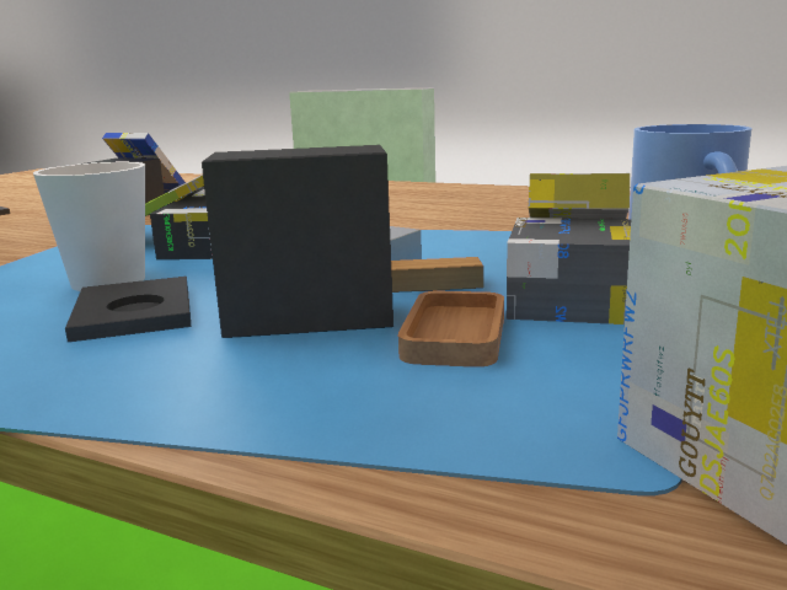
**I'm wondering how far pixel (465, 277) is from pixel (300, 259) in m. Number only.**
0.121

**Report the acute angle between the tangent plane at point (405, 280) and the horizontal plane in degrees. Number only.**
90

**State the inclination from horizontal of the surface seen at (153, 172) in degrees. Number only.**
90

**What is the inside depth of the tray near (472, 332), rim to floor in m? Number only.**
0.008

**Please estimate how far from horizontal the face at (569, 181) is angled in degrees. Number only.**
63

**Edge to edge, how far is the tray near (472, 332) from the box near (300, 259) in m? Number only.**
0.010

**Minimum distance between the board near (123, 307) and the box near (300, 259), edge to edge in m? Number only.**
0.020

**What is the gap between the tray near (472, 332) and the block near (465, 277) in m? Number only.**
0.039

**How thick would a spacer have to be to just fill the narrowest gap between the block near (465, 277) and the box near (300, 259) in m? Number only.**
0.023

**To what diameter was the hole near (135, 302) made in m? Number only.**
0.032

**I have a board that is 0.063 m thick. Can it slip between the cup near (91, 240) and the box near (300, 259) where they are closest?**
yes

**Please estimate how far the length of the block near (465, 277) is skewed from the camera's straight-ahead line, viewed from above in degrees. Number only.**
88

